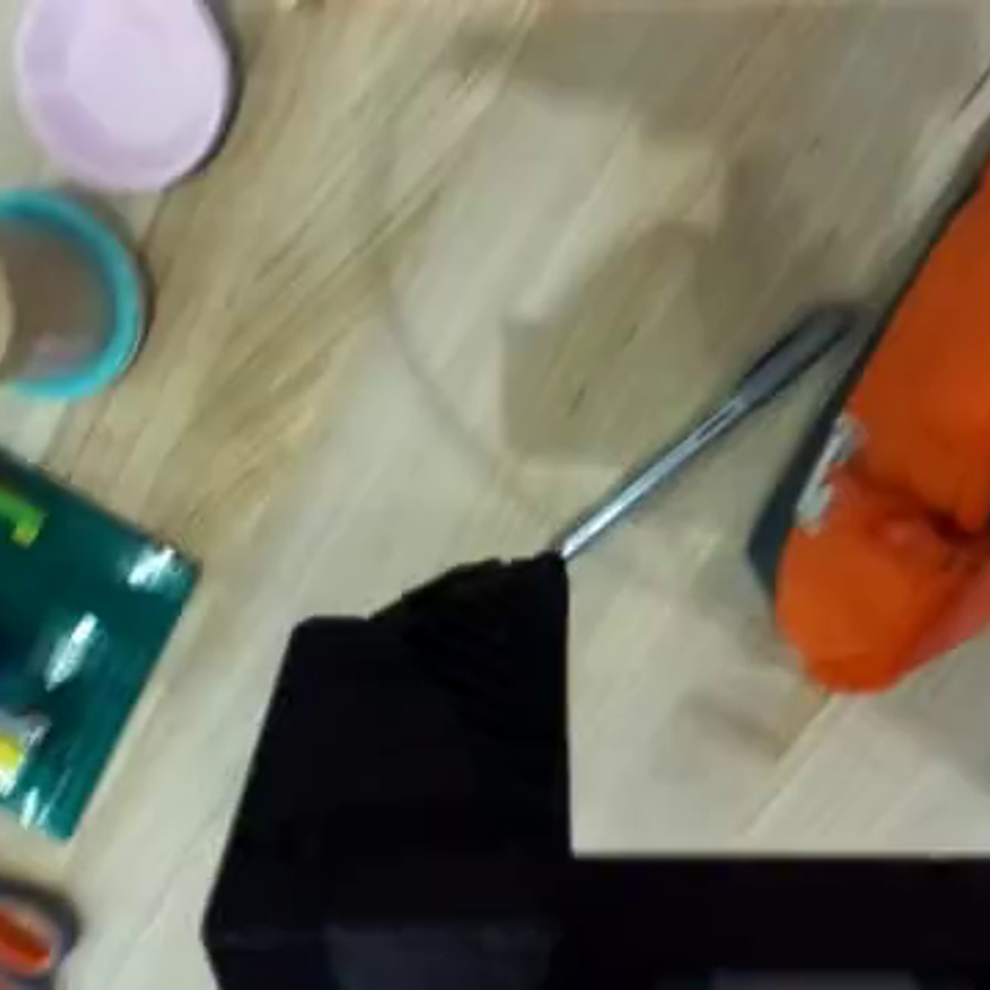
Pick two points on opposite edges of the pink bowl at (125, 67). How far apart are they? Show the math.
True size ≈ 8.2 cm
Edges: (17, 96), (237, 96)
Size in the image = 237 - 17 = 220 px
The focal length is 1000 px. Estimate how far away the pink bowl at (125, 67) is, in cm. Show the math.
Depth = focal length × true size / size in the image = 1000 × 8.2 / 220 = 37.3 cm
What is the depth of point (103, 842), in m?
0.464
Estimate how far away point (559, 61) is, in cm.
34.5
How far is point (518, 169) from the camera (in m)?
0.356
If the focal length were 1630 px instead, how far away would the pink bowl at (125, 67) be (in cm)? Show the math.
Depth = focal length × true size / size in the image = 1630 × 8.2 / 220 = 60.8 cm
